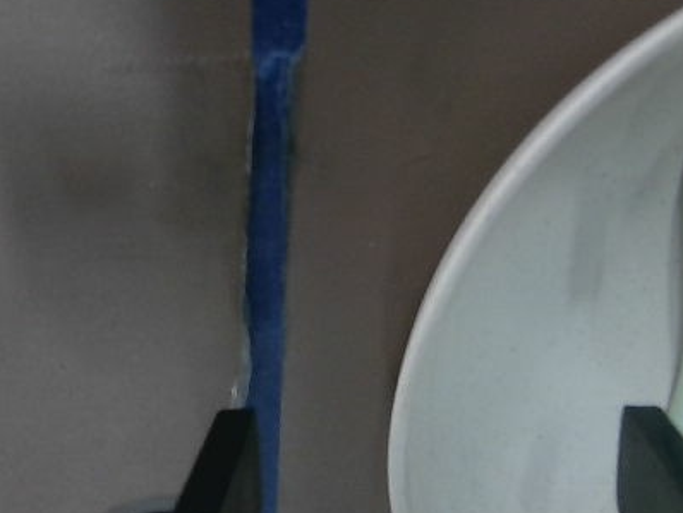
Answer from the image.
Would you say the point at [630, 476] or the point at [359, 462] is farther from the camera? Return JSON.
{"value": "point at [359, 462]"}
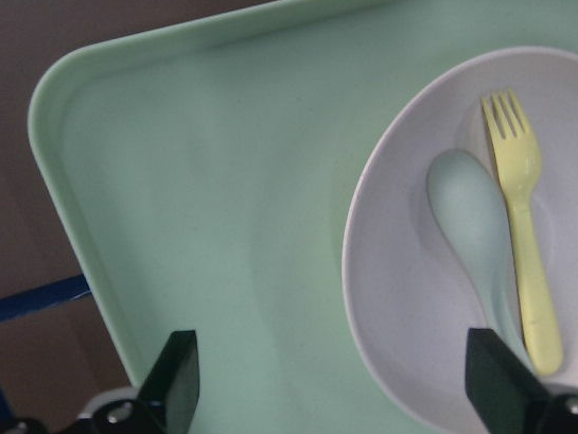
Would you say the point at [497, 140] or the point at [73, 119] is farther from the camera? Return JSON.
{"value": "point at [497, 140]"}
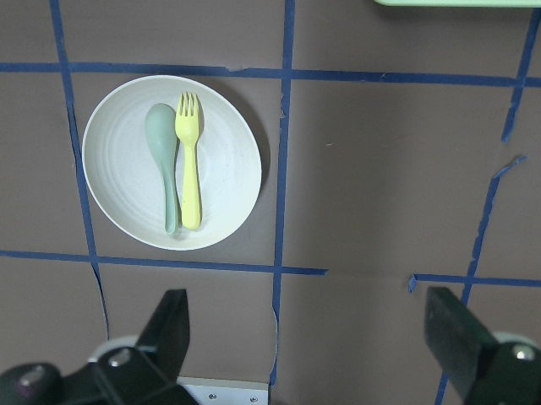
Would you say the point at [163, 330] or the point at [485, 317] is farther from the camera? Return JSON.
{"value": "point at [485, 317]"}
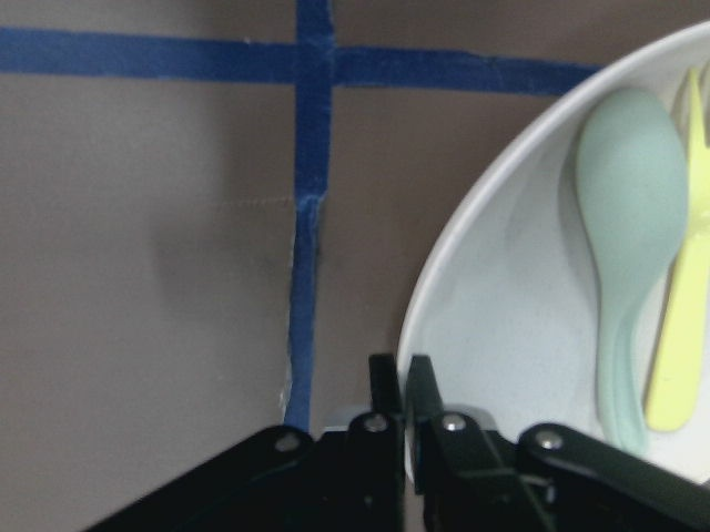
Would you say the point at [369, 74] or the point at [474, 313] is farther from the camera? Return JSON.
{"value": "point at [474, 313]"}
